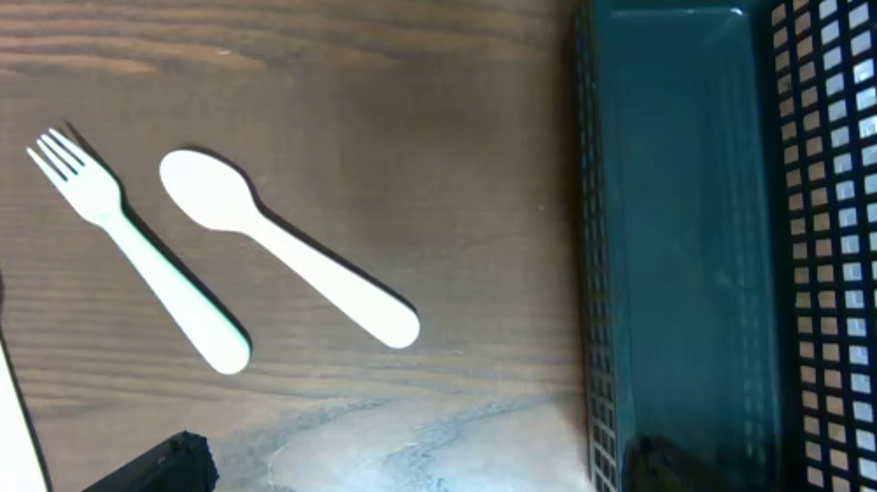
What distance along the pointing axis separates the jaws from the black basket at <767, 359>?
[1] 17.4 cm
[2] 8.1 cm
[1] 17.4 cm
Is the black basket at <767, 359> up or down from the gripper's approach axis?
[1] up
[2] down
[2] down
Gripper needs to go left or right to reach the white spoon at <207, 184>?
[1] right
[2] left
[2] left
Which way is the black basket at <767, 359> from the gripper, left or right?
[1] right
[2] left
[1] right
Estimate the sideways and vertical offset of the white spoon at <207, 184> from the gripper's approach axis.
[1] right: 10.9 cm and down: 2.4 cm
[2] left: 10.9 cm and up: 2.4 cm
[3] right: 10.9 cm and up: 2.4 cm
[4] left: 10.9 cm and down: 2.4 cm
[4] left: 10.9 cm and down: 2.4 cm
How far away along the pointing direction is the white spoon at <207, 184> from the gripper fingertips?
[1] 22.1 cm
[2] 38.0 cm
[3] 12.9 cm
[1] 22.1 cm
